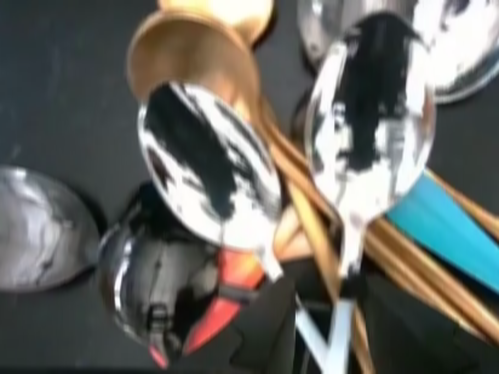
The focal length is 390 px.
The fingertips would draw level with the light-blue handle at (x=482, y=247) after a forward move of 0.005 m.
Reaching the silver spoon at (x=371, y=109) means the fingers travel 0.009 m right, 0.049 m up and 0.001 m forward.
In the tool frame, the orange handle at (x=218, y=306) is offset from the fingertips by 0.031 m left, 0.006 m down and 0.002 m forward.
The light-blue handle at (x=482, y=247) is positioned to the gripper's right.
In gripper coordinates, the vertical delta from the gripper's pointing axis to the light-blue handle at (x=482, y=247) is 0.011 m up.
